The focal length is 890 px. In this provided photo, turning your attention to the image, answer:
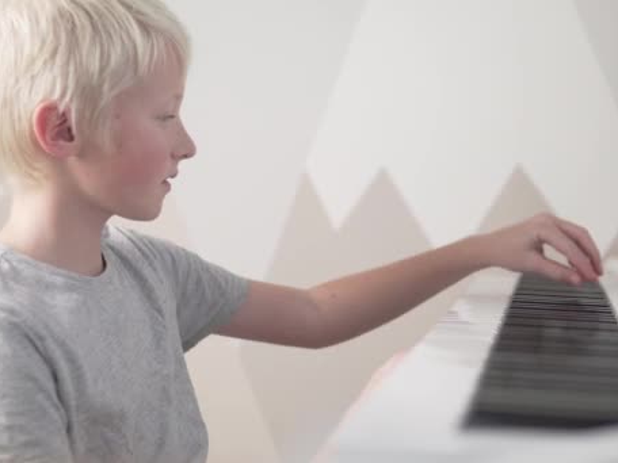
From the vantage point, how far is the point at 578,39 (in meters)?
1.48

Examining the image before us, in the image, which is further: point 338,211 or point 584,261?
point 338,211

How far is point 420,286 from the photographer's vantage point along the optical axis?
113 centimetres

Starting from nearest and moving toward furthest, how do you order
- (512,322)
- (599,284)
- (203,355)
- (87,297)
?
(512,322)
(87,297)
(599,284)
(203,355)

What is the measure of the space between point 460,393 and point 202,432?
1.98 ft

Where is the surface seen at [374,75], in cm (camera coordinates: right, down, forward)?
(12, -29, 162)

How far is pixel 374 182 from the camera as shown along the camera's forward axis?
1.65 m

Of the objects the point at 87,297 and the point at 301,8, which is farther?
the point at 301,8

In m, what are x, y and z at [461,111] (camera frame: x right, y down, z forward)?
(0.26, -0.21, 1.56)

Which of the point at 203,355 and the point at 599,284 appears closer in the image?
the point at 599,284

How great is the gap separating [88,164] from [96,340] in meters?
0.18

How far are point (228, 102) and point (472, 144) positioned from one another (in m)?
0.50

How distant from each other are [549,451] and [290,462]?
1459 mm

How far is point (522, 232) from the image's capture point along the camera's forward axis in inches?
41.4

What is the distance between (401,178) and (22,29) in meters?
0.87

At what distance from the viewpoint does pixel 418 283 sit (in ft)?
3.69

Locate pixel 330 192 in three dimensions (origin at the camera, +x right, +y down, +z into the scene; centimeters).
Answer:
(4, -7, 169)

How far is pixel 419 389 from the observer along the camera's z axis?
47 centimetres

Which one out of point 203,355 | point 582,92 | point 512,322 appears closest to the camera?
point 512,322

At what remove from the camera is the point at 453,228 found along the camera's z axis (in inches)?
62.7

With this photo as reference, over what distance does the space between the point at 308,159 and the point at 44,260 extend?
861mm

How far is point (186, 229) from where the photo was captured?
1.82 m

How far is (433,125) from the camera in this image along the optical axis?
5.19ft
